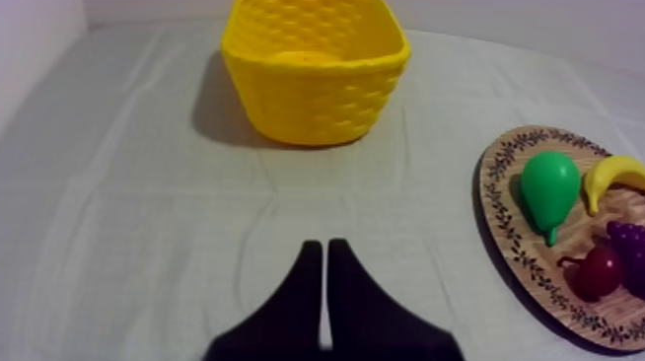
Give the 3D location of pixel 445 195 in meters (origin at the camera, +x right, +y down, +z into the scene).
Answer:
(0.130, 0.016, 0.390)

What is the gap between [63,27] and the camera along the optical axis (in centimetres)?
53.8

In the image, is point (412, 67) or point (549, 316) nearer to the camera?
point (549, 316)

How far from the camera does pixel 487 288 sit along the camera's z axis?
0.310 m

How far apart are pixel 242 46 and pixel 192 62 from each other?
0.480ft

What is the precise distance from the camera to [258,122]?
1.343 feet

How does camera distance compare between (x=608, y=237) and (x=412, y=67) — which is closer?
(x=608, y=237)

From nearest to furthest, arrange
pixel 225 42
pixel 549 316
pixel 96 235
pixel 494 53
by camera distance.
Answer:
pixel 549 316, pixel 96 235, pixel 225 42, pixel 494 53

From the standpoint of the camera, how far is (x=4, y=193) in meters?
0.341

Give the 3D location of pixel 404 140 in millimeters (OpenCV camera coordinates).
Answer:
(98, -48, 449)

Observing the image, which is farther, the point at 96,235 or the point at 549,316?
the point at 96,235

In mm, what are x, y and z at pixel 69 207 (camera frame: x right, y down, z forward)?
(-268, 28, 340)

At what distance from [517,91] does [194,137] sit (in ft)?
1.660

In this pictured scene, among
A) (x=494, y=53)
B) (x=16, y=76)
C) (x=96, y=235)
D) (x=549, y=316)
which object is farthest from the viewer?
(x=494, y=53)

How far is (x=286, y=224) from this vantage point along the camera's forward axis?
1.147 feet

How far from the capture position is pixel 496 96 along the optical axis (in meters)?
0.547

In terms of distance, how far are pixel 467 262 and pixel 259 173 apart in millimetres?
226

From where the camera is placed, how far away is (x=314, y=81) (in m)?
0.339

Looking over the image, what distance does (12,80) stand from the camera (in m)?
0.426

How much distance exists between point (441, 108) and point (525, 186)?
0.184 metres

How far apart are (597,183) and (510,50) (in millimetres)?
406

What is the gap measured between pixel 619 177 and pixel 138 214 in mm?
584

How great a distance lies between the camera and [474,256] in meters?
0.335
